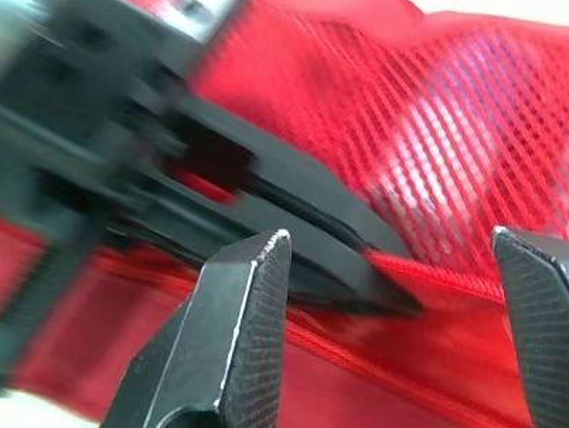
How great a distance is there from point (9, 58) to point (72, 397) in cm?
8.3

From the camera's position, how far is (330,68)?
0.608ft

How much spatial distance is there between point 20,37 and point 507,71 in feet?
0.448

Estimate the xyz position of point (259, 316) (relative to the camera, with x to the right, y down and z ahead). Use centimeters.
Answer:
(-0.3, 1.4, 7.4)

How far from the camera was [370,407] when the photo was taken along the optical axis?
13.5 cm

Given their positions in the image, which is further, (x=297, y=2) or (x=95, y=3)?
(x=297, y=2)

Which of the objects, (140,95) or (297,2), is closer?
(140,95)

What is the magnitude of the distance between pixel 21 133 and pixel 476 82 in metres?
0.130

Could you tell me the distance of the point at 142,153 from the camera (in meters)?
0.127

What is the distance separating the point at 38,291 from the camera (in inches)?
5.16

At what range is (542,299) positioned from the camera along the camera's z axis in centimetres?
7.4

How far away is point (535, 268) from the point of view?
0.253 feet

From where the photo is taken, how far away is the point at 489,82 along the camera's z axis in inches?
6.72

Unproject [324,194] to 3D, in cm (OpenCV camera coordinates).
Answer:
(1.0, -0.5, 13.8)

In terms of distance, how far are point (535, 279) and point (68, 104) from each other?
95mm

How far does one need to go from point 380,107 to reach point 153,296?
8.9 centimetres

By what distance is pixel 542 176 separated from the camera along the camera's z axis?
0.152 meters

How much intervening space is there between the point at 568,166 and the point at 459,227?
0.039 m

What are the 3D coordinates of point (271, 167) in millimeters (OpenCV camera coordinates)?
(-3, -11, 136)

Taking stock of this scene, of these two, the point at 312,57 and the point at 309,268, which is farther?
the point at 312,57

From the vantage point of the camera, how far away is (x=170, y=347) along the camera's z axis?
0.218 feet
